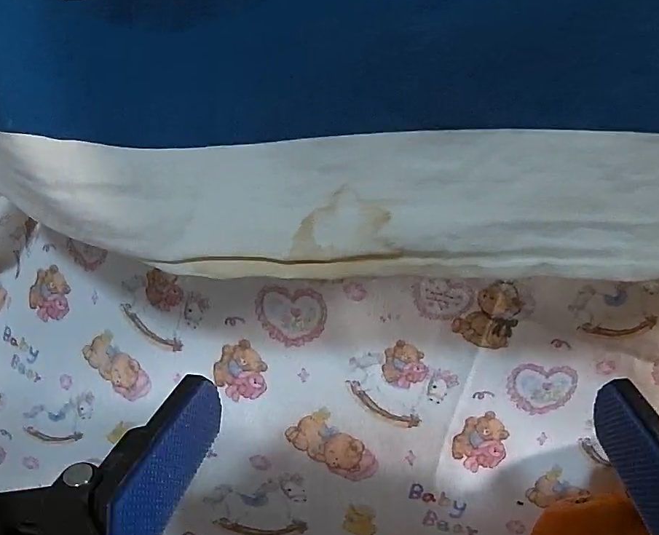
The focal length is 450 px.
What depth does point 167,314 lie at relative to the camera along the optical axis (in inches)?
9.13

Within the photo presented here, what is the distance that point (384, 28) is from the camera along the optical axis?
0.390ft

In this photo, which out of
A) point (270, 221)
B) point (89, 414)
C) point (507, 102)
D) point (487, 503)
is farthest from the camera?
point (89, 414)

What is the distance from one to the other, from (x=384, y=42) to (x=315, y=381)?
0.165 meters

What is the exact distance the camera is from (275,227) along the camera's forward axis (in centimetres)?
13.5

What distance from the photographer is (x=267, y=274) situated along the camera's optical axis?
0.137 m

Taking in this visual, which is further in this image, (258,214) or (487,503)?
(487,503)

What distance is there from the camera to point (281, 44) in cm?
12.8

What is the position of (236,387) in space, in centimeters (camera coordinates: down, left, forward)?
(6.4, 5.1, 23.1)

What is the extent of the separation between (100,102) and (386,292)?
0.146 meters

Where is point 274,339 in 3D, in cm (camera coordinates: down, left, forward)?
(3.7, 2.9, 22.5)

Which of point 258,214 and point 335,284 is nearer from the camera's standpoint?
point 258,214

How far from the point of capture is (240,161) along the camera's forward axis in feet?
0.447

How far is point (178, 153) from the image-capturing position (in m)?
0.139

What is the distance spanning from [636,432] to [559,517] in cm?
10.6

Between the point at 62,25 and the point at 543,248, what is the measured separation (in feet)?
0.619

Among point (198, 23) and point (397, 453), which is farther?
point (397, 453)

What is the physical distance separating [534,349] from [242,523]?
0.520 ft

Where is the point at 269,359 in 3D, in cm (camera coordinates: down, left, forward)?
(4.8, 3.2, 22.8)

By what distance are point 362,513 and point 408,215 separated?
0.474 ft

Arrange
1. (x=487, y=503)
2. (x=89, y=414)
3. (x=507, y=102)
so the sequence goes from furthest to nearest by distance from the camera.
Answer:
1. (x=89, y=414)
2. (x=487, y=503)
3. (x=507, y=102)

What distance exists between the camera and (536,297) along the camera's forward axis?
0.184 meters

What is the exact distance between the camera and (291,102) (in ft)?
0.428
